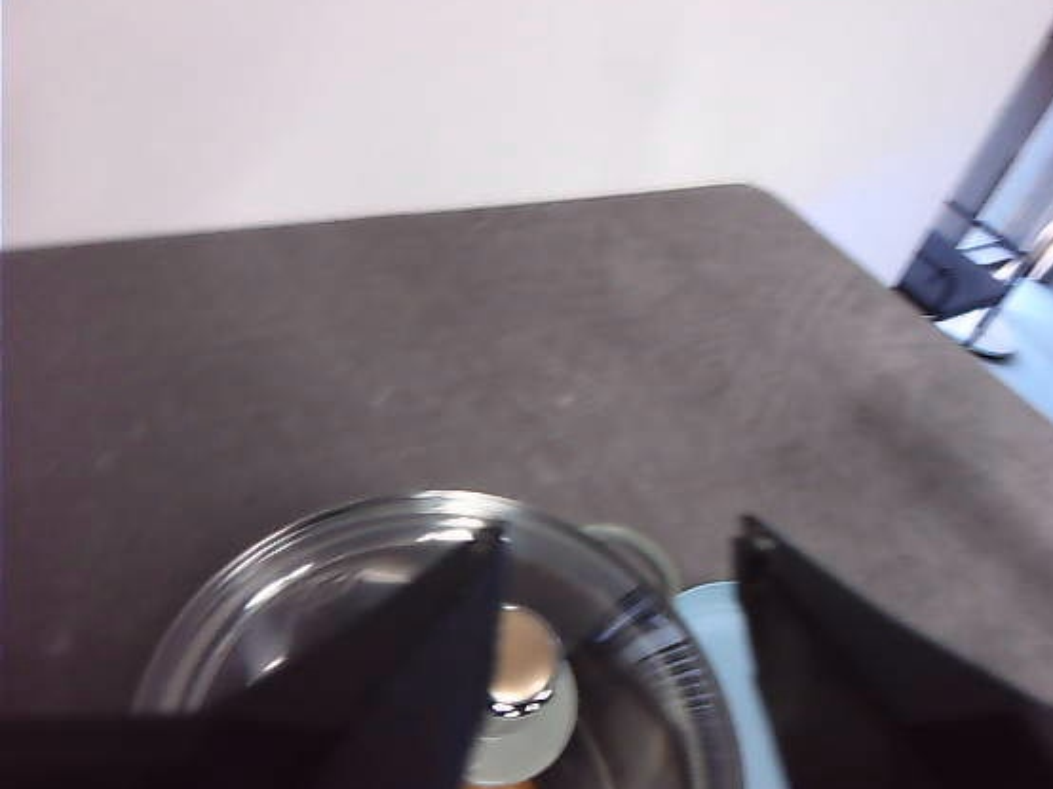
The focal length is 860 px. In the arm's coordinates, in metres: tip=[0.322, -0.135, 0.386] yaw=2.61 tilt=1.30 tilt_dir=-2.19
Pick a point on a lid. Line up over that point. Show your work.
Lid: pixel (286, 620)
Going straight down, the gripper lands: below the image
Error right in the image ~ -0.077 m
Error up in the image ~ 0.149 m
Image right, in the arm's axes = (cos(yaw), sin(yaw)) = (cos(2.61), sin(2.61)) = (-0.862, 0.507)
Image up, in the arm's axes = (-sin(yaw), cos(yaw)) = (-0.507, -0.862)
Move = error right * image right + error up * image up = -0.077 * (-0.862, 0.507) + 0.149 * (-0.507, -0.862) = (-0.009, -0.167) m
Target = tip + move = (0.322, -0.135) + (-0.009, -0.167) = (0.313, -0.302) m
Length of the move = sqrt((-0.009)**2 + (-0.167)**2) = 0.167 m
Lined up to begin with (within 0.02 m)? 0.167 >= 0.02, so no
